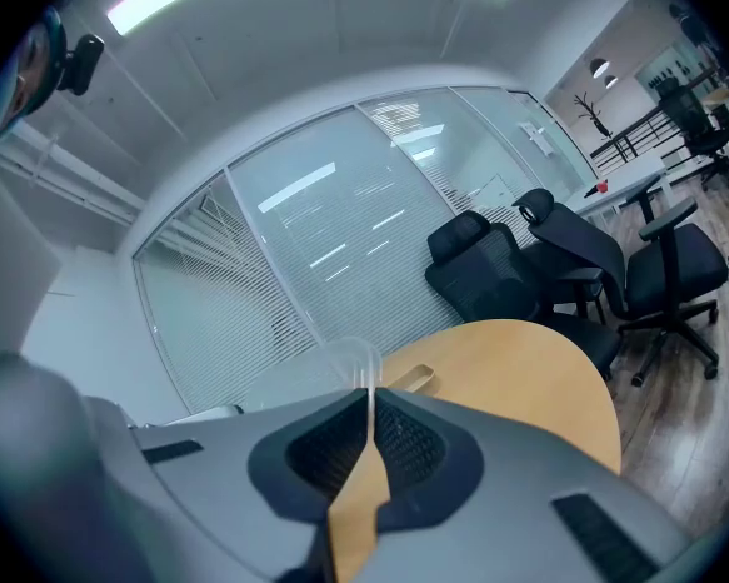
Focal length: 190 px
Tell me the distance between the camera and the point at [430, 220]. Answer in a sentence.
The point at [430, 220] sits 108.1 centimetres from the camera.

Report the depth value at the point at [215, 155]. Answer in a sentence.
The image puts the point at [215, 155] at a depth of 105.1 centimetres.

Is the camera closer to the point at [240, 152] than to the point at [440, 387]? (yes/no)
No

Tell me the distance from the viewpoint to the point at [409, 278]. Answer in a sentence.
Looking through the camera, the point at [409, 278] is about 104.4 centimetres away.

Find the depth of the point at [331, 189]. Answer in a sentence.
From where the picture was taken, the point at [331, 189] is about 107.2 centimetres away.

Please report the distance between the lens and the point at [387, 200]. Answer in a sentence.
The image puts the point at [387, 200] at a depth of 108.0 centimetres.

